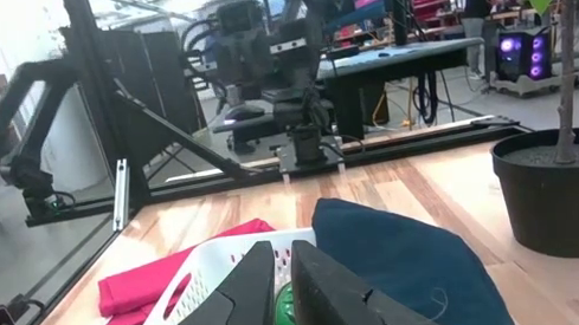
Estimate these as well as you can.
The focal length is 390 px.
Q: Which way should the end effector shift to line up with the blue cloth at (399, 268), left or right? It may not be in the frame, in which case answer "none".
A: Right
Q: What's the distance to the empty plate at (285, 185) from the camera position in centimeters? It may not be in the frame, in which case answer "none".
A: none
